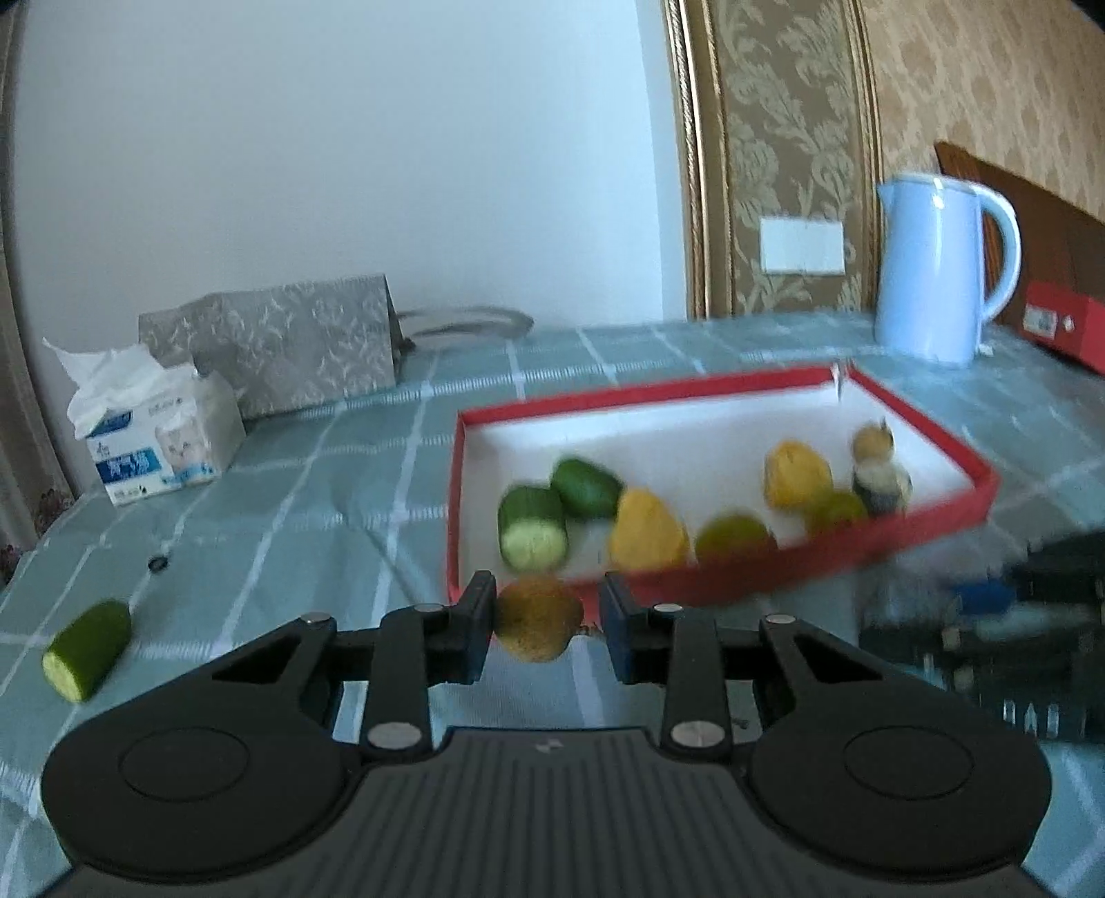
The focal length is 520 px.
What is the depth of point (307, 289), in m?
0.456
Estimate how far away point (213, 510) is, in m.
0.331
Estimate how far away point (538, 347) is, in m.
0.604
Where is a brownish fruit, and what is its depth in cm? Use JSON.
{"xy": [539, 619], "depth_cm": 13.2}
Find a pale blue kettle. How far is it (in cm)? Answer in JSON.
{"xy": [933, 270], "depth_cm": 46.6}
